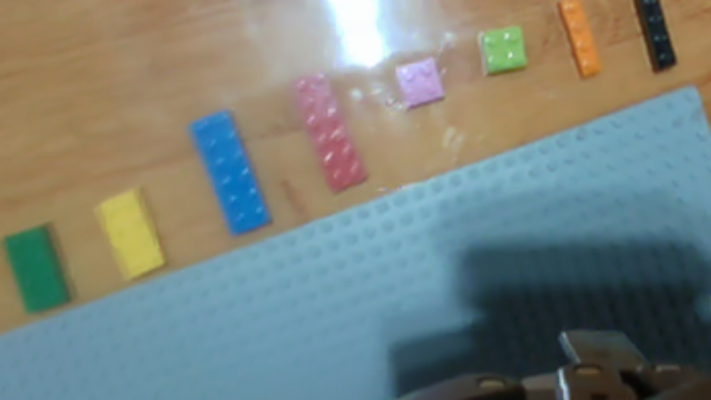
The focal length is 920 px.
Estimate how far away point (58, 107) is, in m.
0.376
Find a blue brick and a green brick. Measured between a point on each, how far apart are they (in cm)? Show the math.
Blue brick: at (214, 130), depth ≈ 37.1 cm
Green brick: at (31, 251), depth ≈ 36.8 cm
Offset across the image ≈ 8.6 cm
Depth offset = 37.1 - 36.8 = 0.3 cm
Distance = sqrt(offset across the image^2 + depth offset^2) = sqrt(8.6^2 + 0.3^2) = 8.6 cm
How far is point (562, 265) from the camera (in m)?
0.386
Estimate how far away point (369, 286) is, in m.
0.383
